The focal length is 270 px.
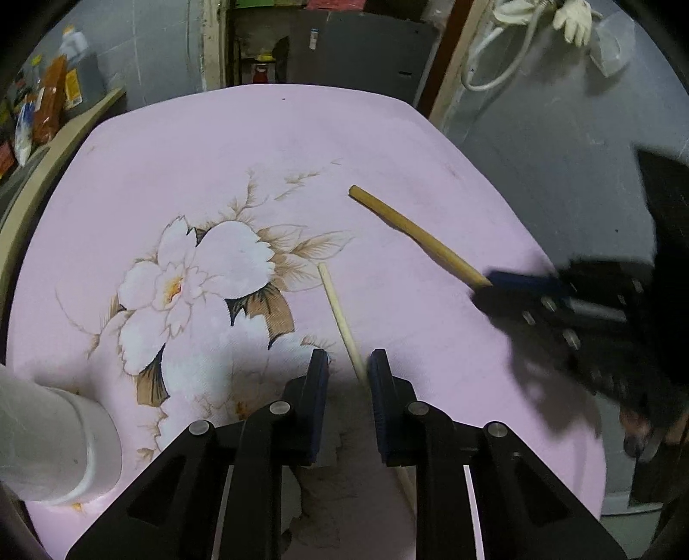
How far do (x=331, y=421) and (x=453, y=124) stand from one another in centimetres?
97.6

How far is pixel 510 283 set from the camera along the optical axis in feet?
0.450

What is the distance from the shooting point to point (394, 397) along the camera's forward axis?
85 millimetres

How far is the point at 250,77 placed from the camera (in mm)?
1124

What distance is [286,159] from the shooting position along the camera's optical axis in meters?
0.185

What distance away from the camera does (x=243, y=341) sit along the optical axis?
118 millimetres

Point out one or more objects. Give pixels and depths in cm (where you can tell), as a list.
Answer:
- thin pale chopstick (339, 314): 13.6 cm
- pink flowered tablecloth (387, 142): 22.4 cm
- white utensil holder (51, 448)

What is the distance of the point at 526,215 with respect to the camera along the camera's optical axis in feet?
2.161

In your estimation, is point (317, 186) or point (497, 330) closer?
point (497, 330)

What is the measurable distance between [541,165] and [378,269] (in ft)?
2.485

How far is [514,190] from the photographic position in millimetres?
670

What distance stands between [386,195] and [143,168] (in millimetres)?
208

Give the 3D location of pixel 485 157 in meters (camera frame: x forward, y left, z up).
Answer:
(0.736, -0.481, 0.459)

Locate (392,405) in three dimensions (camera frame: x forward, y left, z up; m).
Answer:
(0.081, -0.015, -0.038)

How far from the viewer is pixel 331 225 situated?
16.3 cm

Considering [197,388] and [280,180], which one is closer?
[197,388]

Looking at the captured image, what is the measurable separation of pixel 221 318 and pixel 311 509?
0.330ft

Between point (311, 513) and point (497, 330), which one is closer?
point (311, 513)
